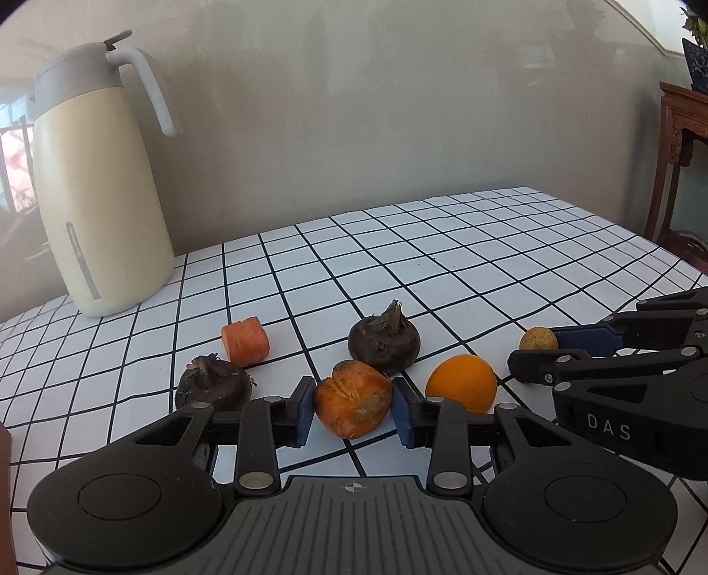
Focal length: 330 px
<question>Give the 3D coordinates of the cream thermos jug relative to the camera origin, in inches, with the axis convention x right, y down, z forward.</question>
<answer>(-9.0, -4.1, 8.3)</answer>
